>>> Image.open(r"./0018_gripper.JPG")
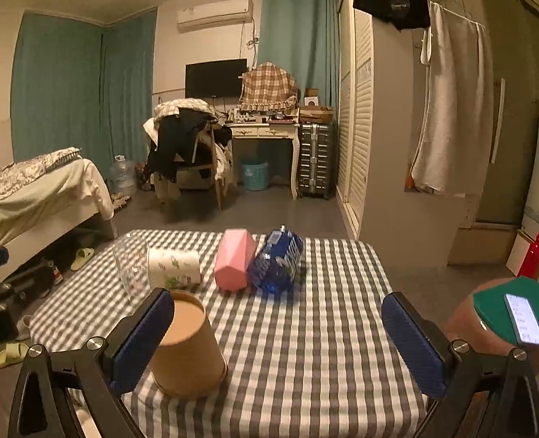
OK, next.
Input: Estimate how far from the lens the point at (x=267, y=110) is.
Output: 2.32 m
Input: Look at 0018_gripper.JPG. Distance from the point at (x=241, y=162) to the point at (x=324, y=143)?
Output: 0.96 m
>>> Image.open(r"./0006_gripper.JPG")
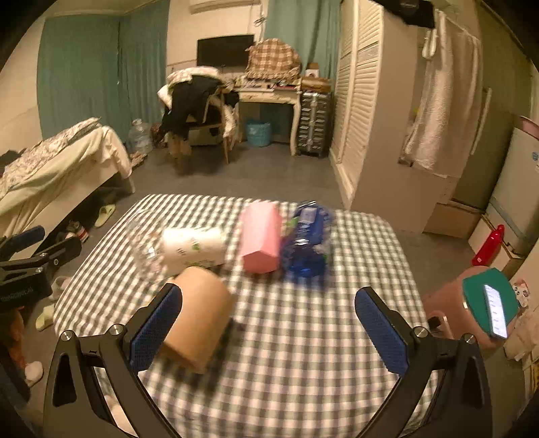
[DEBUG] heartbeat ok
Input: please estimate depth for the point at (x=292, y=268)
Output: 0.28 m
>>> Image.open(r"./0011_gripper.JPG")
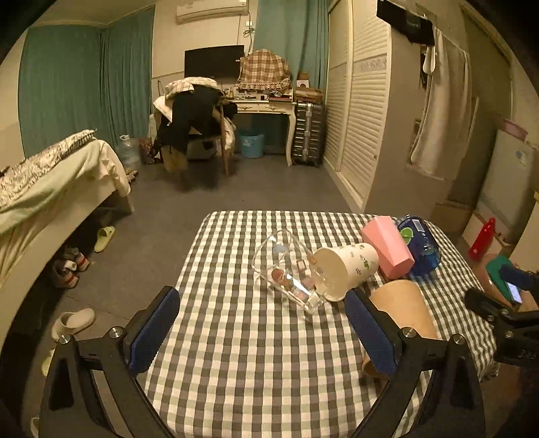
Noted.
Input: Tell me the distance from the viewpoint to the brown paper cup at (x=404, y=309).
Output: 0.16 m
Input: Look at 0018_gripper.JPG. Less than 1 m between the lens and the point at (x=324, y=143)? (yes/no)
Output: no
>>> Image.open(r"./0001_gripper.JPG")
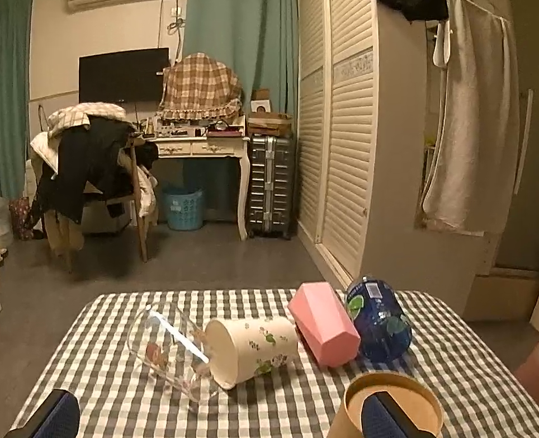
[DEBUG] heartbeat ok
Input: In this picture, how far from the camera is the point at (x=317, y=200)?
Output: 2.14 m
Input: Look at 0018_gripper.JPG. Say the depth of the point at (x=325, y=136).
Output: 2.13 m
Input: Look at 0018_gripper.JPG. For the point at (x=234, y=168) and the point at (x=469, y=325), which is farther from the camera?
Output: the point at (x=234, y=168)
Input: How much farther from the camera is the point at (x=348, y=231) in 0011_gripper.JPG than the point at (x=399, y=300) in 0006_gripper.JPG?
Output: 0.13 m
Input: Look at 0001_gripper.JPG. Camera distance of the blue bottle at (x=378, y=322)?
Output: 0.35 m
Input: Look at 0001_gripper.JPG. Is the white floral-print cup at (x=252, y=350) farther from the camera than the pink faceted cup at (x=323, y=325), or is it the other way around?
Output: the pink faceted cup
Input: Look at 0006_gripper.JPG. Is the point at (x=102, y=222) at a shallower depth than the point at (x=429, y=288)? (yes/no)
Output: no
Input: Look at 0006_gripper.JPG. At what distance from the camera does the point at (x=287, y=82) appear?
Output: 1.81 m
